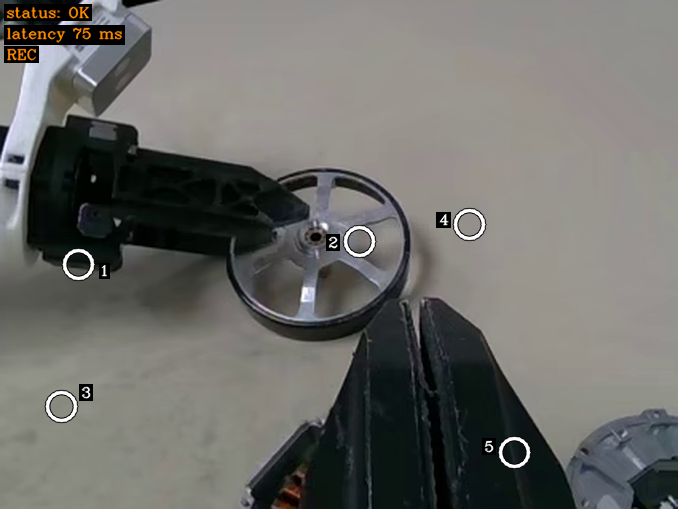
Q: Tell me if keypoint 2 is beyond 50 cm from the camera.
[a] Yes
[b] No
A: b
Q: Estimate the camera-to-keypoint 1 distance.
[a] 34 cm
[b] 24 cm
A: b
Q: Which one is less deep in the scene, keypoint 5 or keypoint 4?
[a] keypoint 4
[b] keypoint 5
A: b
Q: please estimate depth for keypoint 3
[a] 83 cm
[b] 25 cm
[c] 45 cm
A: b
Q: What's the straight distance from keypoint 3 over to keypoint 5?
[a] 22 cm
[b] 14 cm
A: a
